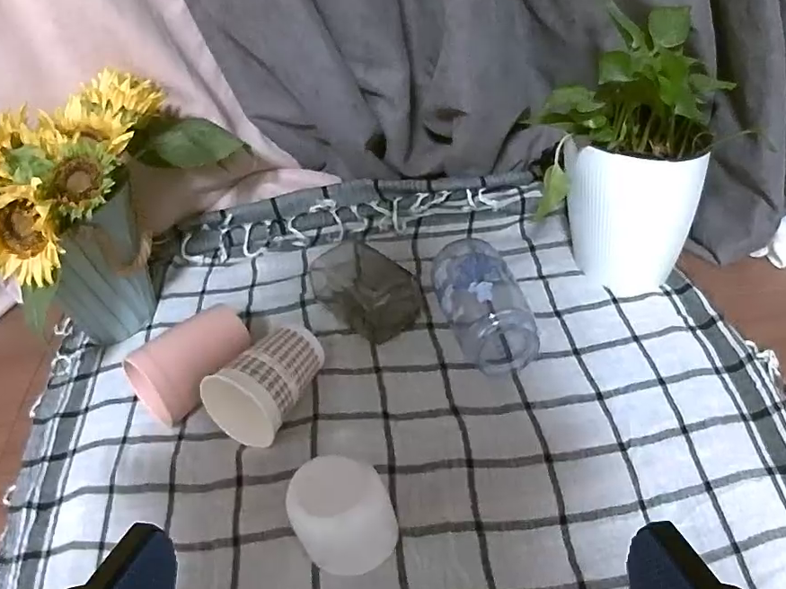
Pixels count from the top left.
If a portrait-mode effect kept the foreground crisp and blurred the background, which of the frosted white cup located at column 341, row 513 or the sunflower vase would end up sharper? the frosted white cup
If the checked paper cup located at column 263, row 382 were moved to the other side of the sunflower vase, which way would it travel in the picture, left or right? left
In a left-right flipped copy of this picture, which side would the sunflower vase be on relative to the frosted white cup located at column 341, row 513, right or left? right
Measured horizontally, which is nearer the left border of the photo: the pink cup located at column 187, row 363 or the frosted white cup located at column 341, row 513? the pink cup
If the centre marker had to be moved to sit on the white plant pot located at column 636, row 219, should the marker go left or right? right
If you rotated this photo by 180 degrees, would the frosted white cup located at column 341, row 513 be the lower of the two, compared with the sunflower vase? no
